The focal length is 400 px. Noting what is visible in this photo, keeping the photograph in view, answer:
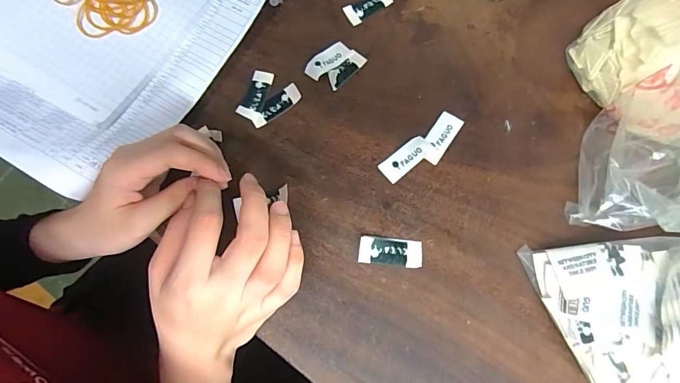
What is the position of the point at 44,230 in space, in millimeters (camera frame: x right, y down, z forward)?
(-220, 29, 297)

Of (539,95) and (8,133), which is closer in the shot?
(8,133)

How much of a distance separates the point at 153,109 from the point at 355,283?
22.1 cm

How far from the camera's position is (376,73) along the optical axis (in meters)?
0.362

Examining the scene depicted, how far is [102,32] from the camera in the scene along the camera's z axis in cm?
34.2

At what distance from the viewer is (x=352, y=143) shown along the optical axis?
345 millimetres

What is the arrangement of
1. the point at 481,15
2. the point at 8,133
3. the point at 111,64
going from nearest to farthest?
the point at 8,133, the point at 111,64, the point at 481,15

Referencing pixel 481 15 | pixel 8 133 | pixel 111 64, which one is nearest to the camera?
pixel 8 133

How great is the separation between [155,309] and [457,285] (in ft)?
0.724

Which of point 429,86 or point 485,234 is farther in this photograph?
point 429,86

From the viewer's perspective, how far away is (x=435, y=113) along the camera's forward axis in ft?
1.144

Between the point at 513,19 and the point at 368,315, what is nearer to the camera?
the point at 368,315

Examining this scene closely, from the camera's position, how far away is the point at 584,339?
27.2 cm

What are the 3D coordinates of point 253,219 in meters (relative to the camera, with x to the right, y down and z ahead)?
(-0.051, 0.016, 0.234)

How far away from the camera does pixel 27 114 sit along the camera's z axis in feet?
1.042

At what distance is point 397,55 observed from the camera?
368 mm

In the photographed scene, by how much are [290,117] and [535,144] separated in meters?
0.213

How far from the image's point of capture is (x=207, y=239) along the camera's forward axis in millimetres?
242

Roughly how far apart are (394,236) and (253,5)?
239mm

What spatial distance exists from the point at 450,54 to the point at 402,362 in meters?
0.268

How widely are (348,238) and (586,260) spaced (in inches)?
6.95

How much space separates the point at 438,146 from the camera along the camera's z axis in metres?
0.340

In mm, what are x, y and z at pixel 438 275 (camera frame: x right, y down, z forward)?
(78, 66, 315)
